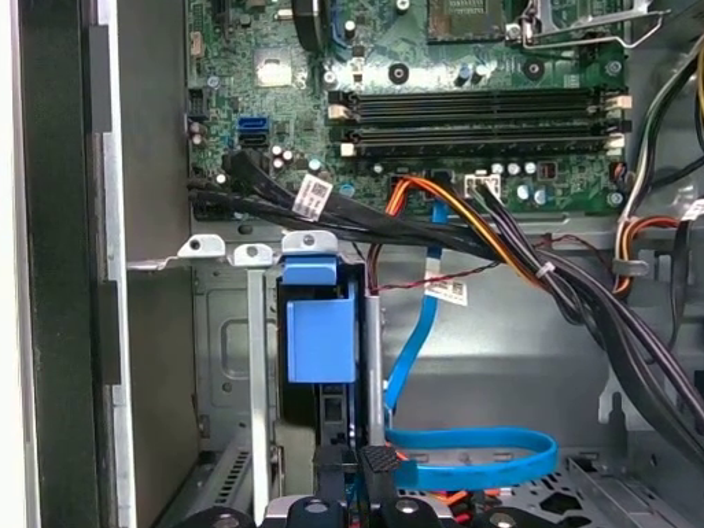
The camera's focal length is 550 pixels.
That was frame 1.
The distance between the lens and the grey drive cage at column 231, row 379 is 0.326 metres.
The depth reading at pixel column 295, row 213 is 0.248 metres.
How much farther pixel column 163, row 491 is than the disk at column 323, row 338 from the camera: 0.070 metres.
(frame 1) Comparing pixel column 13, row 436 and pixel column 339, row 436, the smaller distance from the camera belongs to pixel column 339, row 436.
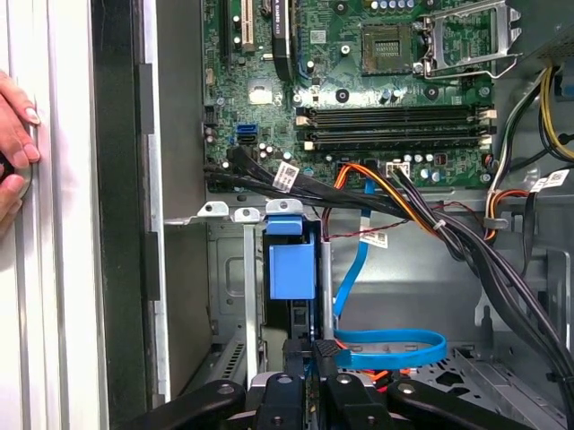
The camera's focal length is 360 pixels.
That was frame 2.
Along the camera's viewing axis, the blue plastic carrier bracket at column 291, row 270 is 0.170 metres out.
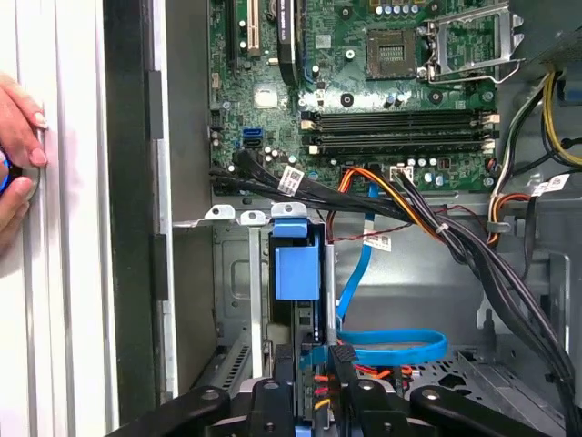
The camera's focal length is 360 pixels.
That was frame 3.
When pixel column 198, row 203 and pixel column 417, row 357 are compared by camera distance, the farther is pixel column 198, row 203.
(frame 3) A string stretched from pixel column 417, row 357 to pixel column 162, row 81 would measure 0.187 metres.
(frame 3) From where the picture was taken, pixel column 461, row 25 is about 0.303 metres away.
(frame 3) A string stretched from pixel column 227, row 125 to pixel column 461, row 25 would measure 0.216 metres.
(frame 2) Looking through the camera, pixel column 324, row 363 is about 0.137 metres away.
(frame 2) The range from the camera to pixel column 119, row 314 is 0.159 metres.
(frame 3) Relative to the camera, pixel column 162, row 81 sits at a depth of 0.169 metres.
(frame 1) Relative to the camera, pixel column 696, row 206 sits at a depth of 0.252 metres.
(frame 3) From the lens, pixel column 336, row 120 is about 0.308 metres away.
